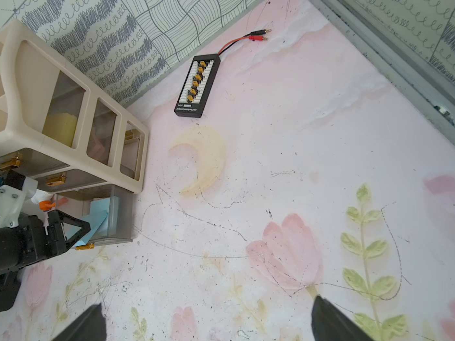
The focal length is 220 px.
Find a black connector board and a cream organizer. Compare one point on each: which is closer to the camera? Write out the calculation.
Black connector board: pixel (204, 65), depth ≈ 50.3 cm
Cream organizer: pixel (31, 118), depth ≈ 30.4 cm
Depths: 30.4 < 50.3
Closer to the camera: cream organizer
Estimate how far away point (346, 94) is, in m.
0.359
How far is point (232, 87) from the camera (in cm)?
46.9
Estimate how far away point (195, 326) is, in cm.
35.8
